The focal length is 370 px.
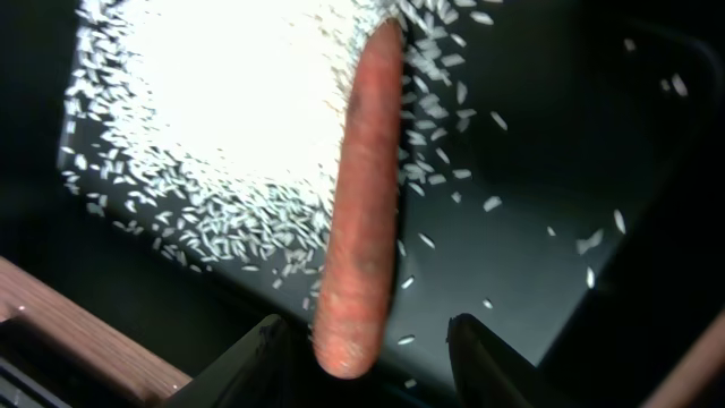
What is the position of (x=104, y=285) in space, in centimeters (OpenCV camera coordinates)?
(-11.9, 3.7, 16.6)

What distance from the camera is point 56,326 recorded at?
0.728 ft

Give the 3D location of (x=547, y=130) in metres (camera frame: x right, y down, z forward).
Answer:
(0.063, -0.025, 0.126)

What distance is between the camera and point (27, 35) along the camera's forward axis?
161mm

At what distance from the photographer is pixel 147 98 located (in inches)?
6.68

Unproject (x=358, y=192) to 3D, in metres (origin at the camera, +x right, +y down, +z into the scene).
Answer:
(-0.002, -0.004, 0.130)

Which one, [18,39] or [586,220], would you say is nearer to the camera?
[586,220]

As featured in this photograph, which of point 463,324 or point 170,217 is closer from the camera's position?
point 463,324

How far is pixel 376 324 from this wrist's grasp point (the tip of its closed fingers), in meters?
0.042

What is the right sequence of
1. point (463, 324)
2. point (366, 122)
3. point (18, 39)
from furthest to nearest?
1. point (18, 39)
2. point (366, 122)
3. point (463, 324)

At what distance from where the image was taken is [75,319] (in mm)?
215

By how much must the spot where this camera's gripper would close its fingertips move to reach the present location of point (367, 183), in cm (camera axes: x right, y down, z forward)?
(0.2, -4.1, 3.4)

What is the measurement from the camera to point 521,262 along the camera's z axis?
13.6 centimetres

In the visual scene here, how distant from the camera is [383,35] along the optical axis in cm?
12.5

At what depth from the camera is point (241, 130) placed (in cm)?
15.9

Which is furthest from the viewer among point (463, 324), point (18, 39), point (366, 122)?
point (18, 39)

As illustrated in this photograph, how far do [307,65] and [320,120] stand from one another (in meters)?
0.022

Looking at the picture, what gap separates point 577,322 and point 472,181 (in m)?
0.064

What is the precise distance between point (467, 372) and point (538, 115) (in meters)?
0.089

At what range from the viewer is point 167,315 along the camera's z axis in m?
0.166

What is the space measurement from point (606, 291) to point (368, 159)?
0.317ft

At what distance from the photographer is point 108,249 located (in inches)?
7.19

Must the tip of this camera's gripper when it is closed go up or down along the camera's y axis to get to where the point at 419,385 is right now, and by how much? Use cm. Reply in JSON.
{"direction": "down", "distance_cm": 4.4}

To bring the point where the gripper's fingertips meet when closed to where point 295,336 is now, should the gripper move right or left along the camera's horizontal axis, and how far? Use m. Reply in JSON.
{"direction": "left", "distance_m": 0.032}

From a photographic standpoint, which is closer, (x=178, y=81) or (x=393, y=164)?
(x=393, y=164)

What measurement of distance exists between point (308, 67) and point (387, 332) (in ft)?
0.375

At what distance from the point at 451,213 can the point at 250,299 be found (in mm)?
102
